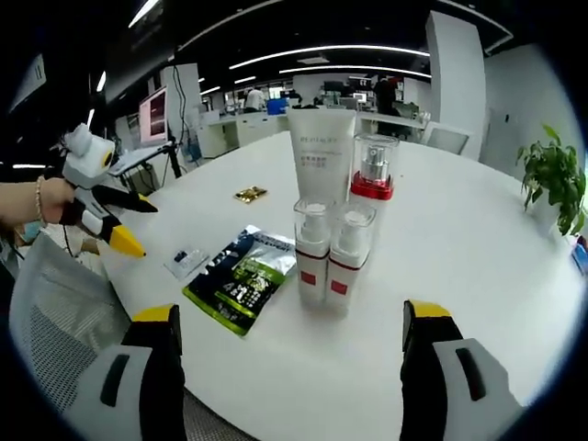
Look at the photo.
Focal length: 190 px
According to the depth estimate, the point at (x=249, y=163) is 643 millimetres from the camera.
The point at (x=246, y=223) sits 348 millimetres from the camera.
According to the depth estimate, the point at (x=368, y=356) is 146 millimetres from the camera.
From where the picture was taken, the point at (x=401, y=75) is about 3232 millimetres away.
